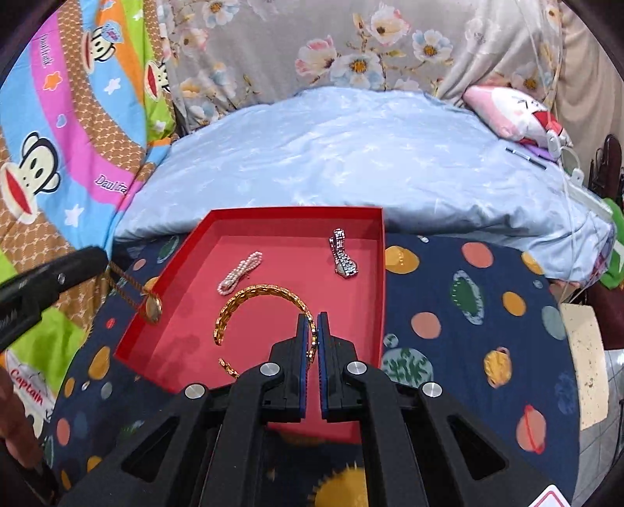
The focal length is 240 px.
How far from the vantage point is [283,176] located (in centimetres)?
38.7

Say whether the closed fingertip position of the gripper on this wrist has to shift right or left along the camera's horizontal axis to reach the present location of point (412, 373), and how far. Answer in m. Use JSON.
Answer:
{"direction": "right", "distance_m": 0.084}

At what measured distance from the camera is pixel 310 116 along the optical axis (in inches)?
27.28

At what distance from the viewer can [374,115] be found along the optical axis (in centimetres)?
65.4

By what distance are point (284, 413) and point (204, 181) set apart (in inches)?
18.55

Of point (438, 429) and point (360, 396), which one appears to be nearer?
point (438, 429)

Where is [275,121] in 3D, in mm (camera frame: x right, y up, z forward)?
(-125, 470, 704)

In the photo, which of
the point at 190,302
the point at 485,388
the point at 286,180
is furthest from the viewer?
the point at 286,180

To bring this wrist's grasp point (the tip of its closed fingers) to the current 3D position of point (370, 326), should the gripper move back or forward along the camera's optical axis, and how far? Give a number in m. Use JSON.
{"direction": "forward", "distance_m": 0.090}

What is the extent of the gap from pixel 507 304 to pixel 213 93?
4.014ft

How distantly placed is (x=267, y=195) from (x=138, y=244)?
0.32m

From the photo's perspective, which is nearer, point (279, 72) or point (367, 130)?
point (367, 130)

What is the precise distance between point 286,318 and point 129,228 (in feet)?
1.23

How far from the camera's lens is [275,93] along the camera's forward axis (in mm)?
853

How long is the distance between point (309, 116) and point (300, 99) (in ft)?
0.79

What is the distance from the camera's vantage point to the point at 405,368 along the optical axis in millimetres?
185

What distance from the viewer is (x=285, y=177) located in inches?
15.12

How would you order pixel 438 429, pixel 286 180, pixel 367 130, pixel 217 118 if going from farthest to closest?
1. pixel 217 118
2. pixel 367 130
3. pixel 286 180
4. pixel 438 429

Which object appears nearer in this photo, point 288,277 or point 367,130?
point 288,277

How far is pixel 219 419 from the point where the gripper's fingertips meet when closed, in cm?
7.5

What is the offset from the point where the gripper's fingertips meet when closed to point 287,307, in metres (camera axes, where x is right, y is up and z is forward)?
(-0.028, -0.011, 0.119)

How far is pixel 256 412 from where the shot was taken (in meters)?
0.06

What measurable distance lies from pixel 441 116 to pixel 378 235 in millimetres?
726

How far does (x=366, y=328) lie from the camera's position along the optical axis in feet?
0.72

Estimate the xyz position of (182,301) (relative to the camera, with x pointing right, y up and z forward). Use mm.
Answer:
(-165, -49, 271)

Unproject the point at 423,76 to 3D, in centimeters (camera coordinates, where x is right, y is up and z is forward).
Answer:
(45.0, 76.1, 69.0)

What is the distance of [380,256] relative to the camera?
0.25 metres
